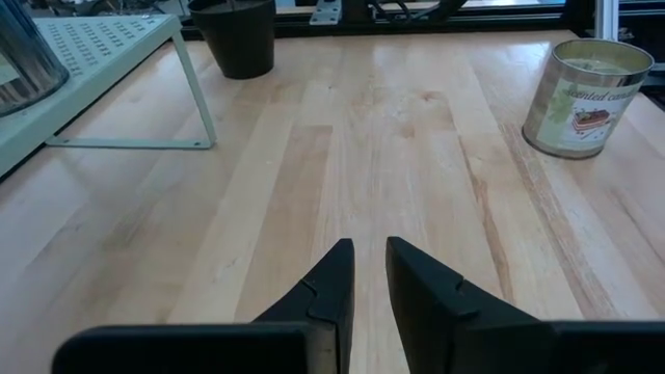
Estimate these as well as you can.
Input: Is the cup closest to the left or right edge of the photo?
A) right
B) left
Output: A
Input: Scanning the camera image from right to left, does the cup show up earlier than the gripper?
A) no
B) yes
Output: B
